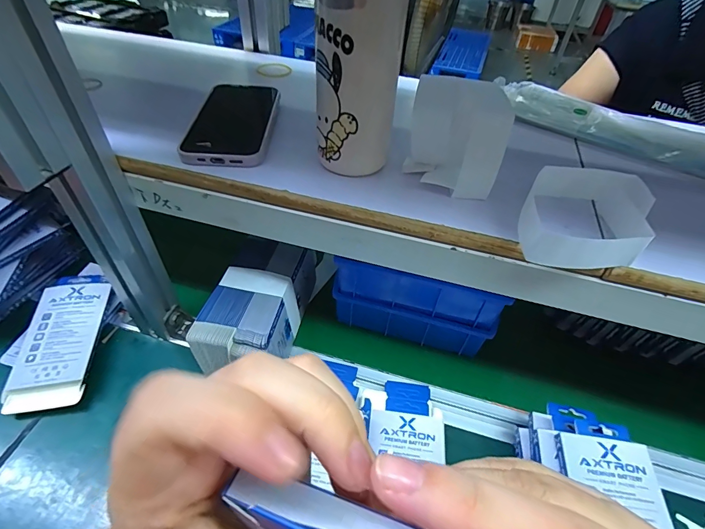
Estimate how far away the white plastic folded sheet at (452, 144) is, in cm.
29.8
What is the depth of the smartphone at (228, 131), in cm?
37.7
